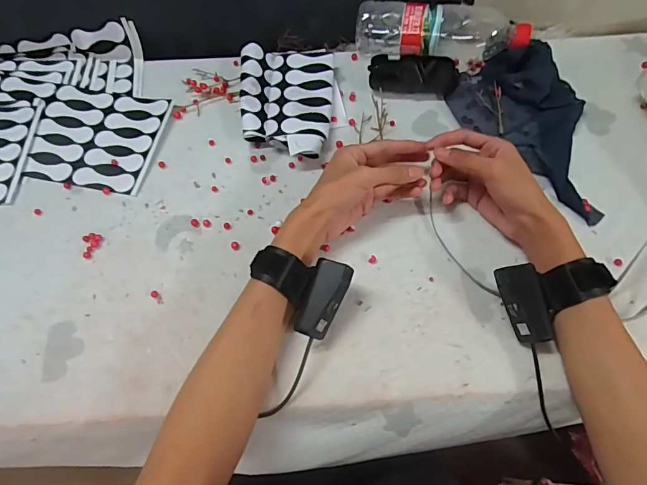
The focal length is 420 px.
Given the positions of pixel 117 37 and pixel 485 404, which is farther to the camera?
pixel 117 37

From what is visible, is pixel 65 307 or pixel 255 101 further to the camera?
pixel 255 101

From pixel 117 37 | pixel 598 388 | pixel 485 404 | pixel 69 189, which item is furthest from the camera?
pixel 117 37

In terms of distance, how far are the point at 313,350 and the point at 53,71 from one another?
509 mm

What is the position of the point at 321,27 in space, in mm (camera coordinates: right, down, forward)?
(-2, -308, 595)

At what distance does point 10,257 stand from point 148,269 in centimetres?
14.7

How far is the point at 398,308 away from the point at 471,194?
15.5cm

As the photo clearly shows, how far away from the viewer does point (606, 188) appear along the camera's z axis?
0.465 m

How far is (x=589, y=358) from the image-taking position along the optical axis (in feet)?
1.144

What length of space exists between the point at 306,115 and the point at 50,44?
0.380 meters

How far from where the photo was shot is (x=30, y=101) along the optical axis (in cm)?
53.2

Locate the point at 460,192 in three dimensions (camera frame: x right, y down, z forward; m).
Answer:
(0.151, -0.055, 0.458)

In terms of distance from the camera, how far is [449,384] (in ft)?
1.241

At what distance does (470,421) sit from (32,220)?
0.502m

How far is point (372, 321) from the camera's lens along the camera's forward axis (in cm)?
40.9

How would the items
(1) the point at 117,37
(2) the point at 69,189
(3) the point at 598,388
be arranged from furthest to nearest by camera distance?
(1) the point at 117,37 → (2) the point at 69,189 → (3) the point at 598,388

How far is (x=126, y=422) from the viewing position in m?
0.377

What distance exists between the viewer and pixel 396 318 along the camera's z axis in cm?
40.9

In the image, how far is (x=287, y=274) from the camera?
14.89 inches

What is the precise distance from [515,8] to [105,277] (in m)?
0.626

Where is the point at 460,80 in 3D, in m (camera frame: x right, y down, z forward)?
(0.177, -0.209, 0.535)

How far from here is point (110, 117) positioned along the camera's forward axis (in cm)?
52.8

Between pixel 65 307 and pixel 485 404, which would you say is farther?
pixel 65 307
